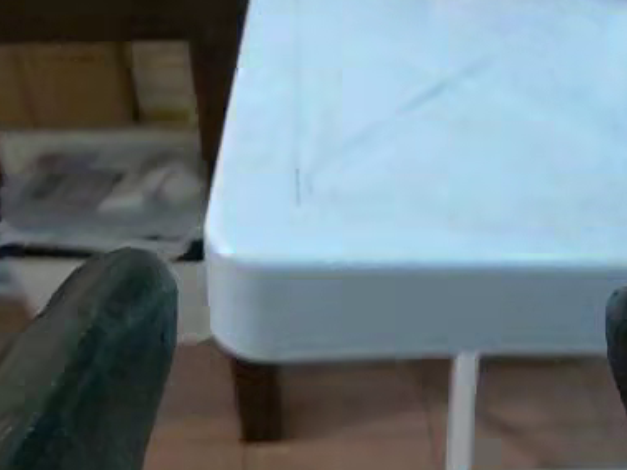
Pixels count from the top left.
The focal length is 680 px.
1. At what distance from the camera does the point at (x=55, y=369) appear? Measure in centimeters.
6.9 centimeters
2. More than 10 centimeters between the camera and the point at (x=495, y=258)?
yes
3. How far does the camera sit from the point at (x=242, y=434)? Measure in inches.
38.7 inches
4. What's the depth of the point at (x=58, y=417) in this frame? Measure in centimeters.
6.5 centimeters
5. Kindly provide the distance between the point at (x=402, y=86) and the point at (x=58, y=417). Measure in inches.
10.0 inches
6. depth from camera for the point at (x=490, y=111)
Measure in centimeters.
27.6 centimeters
